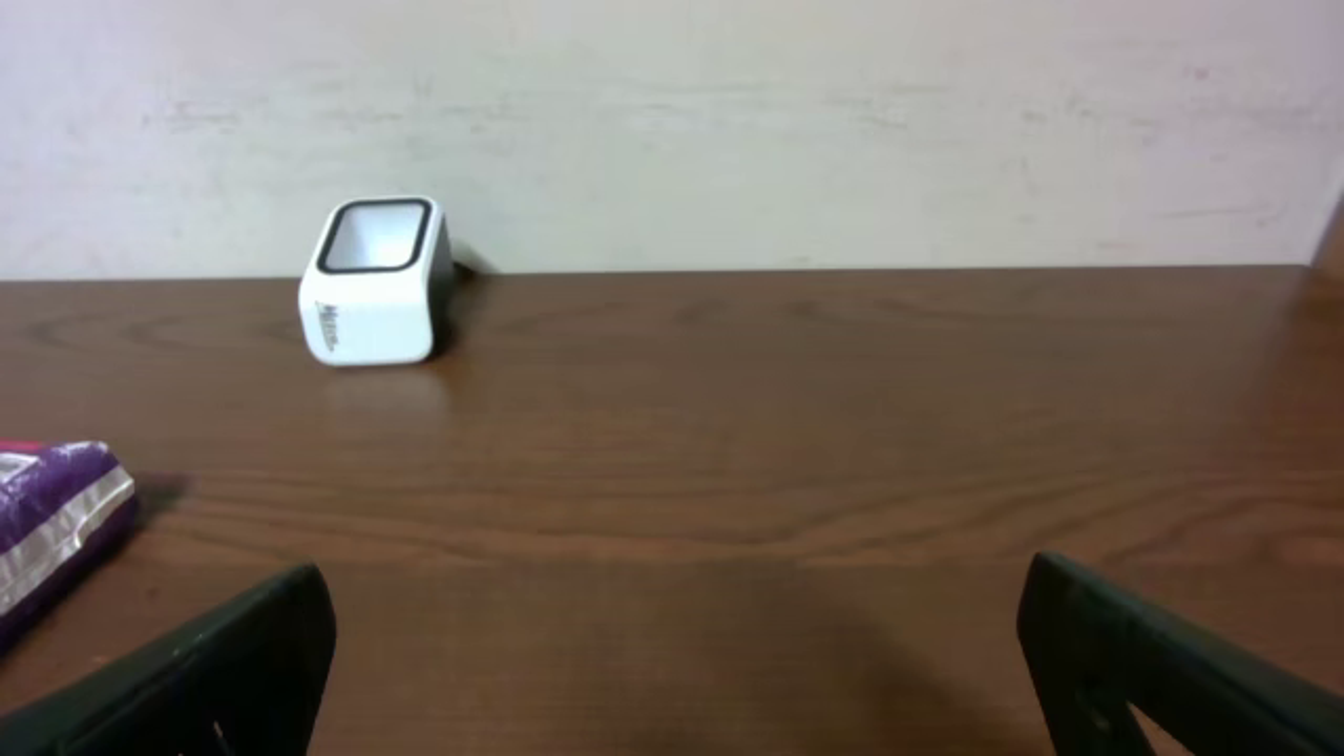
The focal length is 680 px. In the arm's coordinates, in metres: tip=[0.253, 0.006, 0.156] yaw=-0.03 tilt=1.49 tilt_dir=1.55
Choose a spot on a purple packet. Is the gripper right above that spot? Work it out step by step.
Purple packet: at (68, 486)
Spot straight below the gripper: below the image
Error right in the image ~ -0.279 m
Error up in the image ~ 0.175 m
Image right, in the arm's axes = (cos(yaw), sin(yaw)) = (cos(-0.03), sin(-0.03)) = (1.000, -0.030)
Image up, in the arm's axes = (-sin(yaw), cos(yaw)) = (0.030, 1.000)
Move = error right * image right + error up * image up = -0.279 * (1.000, -0.030) + 0.175 * (0.030, 1.000) = (-0.274, 0.183) m
New position = tip + move = (0.253, 0.006) + (-0.274, 0.183) = (-0.021, 0.189) m
Distance to move = sqrt((-0.274)**2 + 0.183**2) = 0.329 m
Lined up (within 0.02 m)? 0.329 >= 0.02, so no
